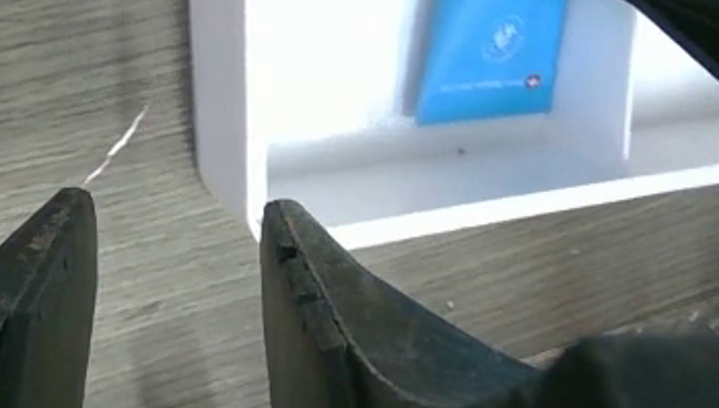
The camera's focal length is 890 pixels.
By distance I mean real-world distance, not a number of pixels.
straight-line distance point (697, 260) to point (48, 122) - 21.8 cm.
range to point (48, 122) - 20.8 cm.
depth reading for point (402, 254) - 26.7 cm.
camera-nearest of point (493, 9) and point (697, 260) - Point (493, 9).
point (390, 277) vs point (69, 312) depth delta - 15.9 cm.
distance from camera to point (481, 209) - 23.5 cm.
spatial distance point (402, 254) to point (69, 312) - 16.5 cm.
